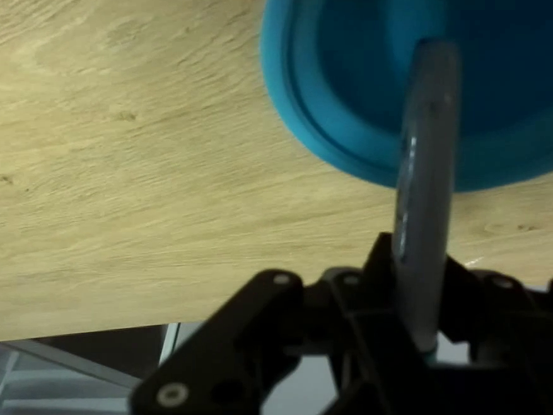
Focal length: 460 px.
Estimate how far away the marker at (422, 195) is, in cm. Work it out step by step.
Actual span ≈ 1.4 cm
Edges: (396, 193), (451, 198)
Span in pixels = √((451 − 396)² + (198 − 193)²) = 55 px
Depth = focal length × actual span ÷ span in pixels = 460 × 1.4 ÷ 55 = 11.7 cm
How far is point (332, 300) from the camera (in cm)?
11.8
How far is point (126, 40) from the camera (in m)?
0.202
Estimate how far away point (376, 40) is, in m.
0.146
